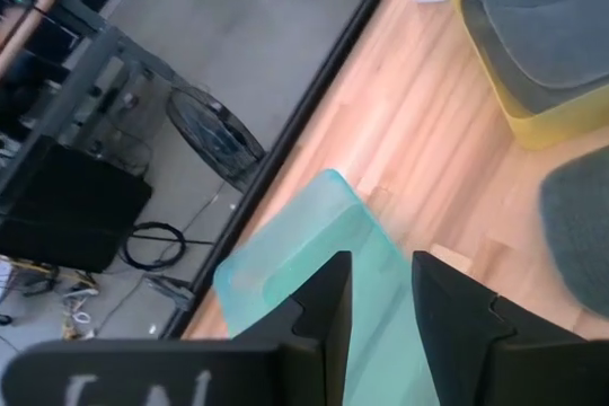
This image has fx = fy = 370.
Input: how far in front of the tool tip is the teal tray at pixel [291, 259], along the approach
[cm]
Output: 30.0 centimeters
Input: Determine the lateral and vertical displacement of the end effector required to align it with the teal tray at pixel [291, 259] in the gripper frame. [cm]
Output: 8.3 centimeters to the left / 15.8 centimeters down
